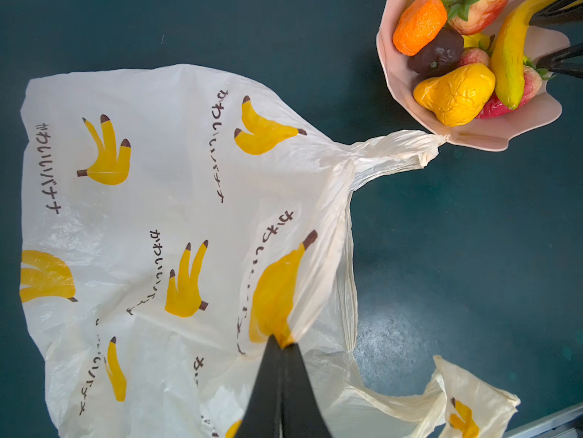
distance camera to the spot at pixel (387, 242): 34 cm
the spot at pixel (229, 61) to the spot at pixel (469, 319) straight line: 46 cm
the spot at pixel (229, 61) camera depth: 34 cm
camera-to-spot at pixel (533, 157) distance: 38 cm
depth at the spot at pixel (561, 390): 34 cm
farther target (the spot at pixel (392, 349), the spot at pixel (481, 151)): the spot at pixel (481, 151)
